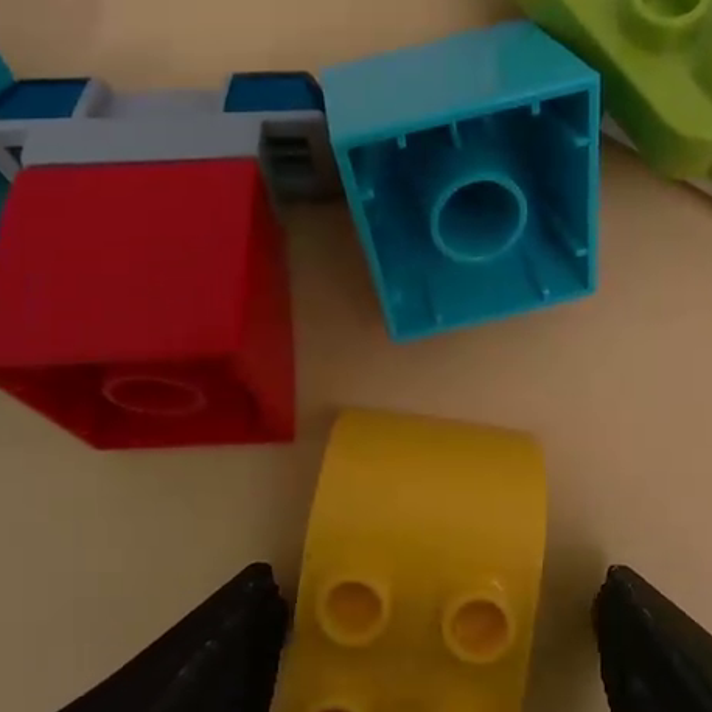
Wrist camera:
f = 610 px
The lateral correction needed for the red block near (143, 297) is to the left.
